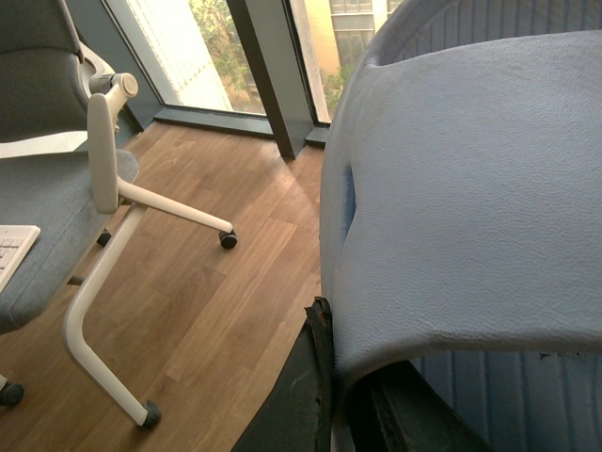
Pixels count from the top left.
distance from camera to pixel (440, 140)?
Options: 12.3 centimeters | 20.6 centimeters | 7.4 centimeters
7.4 centimeters
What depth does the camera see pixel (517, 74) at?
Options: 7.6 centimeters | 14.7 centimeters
7.6 centimeters
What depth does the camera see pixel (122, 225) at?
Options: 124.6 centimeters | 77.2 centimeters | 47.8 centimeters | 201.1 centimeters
77.2 centimeters
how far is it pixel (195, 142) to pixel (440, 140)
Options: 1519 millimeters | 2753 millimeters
1519 millimeters
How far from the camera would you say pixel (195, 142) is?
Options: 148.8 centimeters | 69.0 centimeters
148.8 centimeters
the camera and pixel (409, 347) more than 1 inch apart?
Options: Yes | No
Yes
